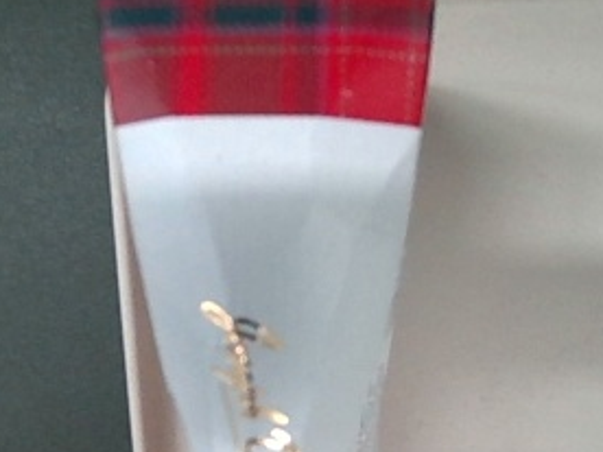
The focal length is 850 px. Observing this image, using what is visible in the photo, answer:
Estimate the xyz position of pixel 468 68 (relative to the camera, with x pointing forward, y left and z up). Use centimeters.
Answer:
(22.2, -4.3, 4.0)

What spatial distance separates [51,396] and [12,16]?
100 millimetres

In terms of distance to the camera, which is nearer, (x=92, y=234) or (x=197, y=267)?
(x=197, y=267)

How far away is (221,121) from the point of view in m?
0.118

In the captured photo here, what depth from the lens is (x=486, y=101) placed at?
0.731 ft

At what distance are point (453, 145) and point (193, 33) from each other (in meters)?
0.117

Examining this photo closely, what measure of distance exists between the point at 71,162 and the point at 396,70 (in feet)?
0.424

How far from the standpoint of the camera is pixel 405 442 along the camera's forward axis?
8.95 inches

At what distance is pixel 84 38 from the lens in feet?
0.740

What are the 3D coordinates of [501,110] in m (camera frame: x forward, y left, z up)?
(0.223, -0.052, 0.030)

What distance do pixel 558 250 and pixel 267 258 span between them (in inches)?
5.14

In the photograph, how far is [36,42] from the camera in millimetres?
226

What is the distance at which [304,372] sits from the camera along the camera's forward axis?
0.378ft

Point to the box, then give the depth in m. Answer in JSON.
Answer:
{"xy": [265, 252], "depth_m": 0.116}

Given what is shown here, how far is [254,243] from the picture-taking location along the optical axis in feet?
0.381

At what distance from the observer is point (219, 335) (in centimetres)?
11.6

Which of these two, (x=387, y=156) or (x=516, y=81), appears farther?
(x=516, y=81)
